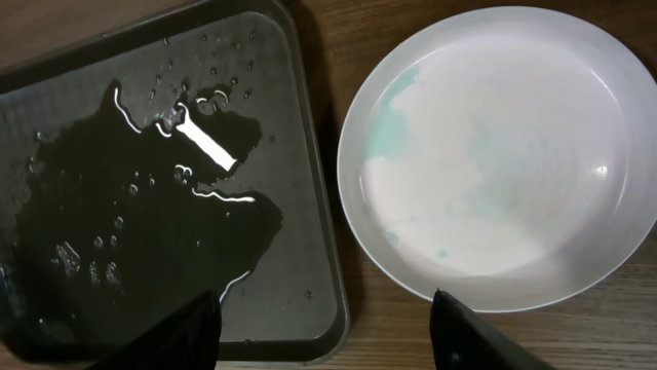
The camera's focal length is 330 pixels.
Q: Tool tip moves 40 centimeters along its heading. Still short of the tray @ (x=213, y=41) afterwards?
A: No.
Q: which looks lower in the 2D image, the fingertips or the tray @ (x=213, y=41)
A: The fingertips are lower in the 2D image.
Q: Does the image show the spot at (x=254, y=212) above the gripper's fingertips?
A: Yes.
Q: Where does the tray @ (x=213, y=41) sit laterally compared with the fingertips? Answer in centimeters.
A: 9.3 centimeters to the left, more or less.
